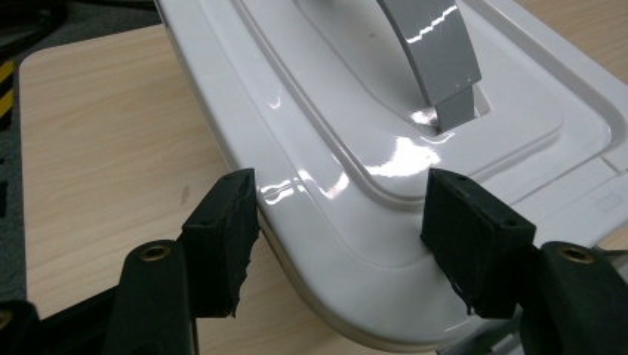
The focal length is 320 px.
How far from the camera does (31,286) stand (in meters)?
0.211

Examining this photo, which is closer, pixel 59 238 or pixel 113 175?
pixel 59 238

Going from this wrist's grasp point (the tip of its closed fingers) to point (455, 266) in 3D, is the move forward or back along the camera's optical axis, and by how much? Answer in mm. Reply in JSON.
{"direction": "back", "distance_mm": 27}

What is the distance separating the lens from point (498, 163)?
158mm

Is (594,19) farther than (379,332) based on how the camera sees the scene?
Yes

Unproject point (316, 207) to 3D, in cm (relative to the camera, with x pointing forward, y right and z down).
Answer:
(12.0, 0.1, 1.1)

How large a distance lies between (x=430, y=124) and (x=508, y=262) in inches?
4.32

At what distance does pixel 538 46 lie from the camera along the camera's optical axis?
0.671ft

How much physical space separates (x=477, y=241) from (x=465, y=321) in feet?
0.099

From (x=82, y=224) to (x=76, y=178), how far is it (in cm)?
4.2

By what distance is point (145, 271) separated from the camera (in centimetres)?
6.2

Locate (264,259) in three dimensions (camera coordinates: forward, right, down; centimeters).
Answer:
(22.9, -3.5, 5.8)

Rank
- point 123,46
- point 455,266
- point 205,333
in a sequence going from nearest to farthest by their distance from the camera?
point 455,266
point 205,333
point 123,46

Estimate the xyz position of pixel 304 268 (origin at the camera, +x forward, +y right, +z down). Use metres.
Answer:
(0.100, -0.003, 0.028)

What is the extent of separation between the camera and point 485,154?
16.2 centimetres

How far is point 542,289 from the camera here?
64 millimetres

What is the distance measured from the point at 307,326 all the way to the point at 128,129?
22.1 cm

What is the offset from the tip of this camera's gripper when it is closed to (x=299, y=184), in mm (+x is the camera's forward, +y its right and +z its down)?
(13, -15, -5)

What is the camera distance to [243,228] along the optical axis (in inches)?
3.43

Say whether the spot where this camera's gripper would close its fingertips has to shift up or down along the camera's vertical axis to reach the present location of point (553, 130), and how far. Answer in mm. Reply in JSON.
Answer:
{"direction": "up", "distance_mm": 33}

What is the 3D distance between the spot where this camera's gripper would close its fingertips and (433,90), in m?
0.084

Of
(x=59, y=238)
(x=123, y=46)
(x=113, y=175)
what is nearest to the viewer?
(x=59, y=238)

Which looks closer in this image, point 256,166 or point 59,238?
point 256,166

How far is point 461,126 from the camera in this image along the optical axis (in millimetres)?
171

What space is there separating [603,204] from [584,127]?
0.061 m

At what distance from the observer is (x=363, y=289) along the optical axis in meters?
0.097

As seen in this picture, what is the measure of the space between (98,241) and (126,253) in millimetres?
23
